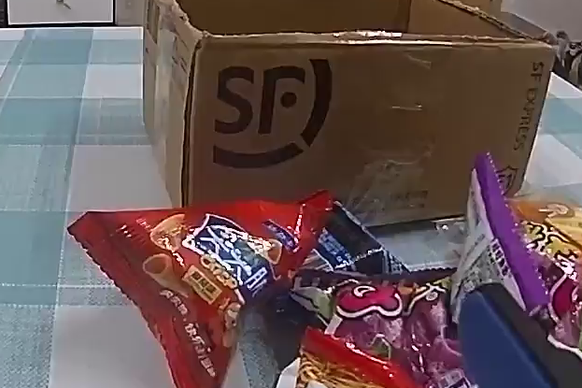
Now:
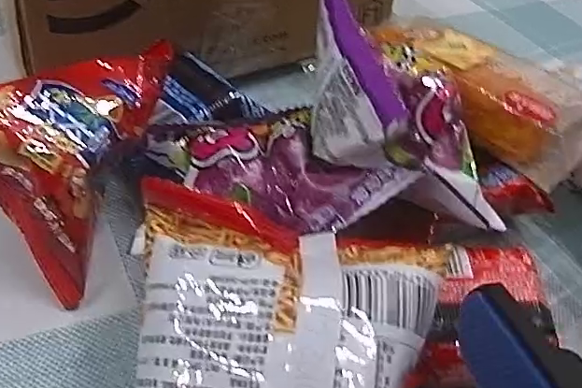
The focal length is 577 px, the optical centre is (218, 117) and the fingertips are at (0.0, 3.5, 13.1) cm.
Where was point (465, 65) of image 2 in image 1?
out of view
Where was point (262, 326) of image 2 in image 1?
out of view
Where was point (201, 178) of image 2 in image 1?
[344, 327]
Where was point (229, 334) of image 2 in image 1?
out of view
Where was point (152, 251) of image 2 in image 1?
out of view
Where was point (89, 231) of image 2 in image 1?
[229, 359]
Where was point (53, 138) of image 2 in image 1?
[216, 272]
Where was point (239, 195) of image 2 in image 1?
[380, 350]
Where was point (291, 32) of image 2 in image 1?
[432, 191]
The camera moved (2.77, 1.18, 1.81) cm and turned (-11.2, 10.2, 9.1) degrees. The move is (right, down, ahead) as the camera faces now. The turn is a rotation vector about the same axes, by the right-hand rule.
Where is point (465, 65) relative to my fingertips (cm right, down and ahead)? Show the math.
Same point in image 1: out of view, so can't triangulate
Estimated depth: about 25.1 cm
Right of the camera: about 11.5 cm
Down from the camera: about -2.4 cm
From the fingertips = (right, down, depth) - fingertips = (11.5, -2.4, 25.1) - (0.0, 3.5, 13.1) = (11.5, -5.9, 12.0) cm
Is that point where the fingertips would close? no
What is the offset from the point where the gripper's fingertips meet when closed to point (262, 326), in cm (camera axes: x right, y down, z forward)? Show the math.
Same point in image 1: out of view, so can't triangulate
Estimated depth: about 14.5 cm
Right of the camera: about 1.2 cm
Down from the camera: about 5.5 cm
From the fingertips = (right, down, depth) - fingertips = (1.2, 5.5, 14.5) - (0.0, 3.5, 13.1) = (1.2, 2.0, 1.4) cm
Is that point where the fingertips would close? no
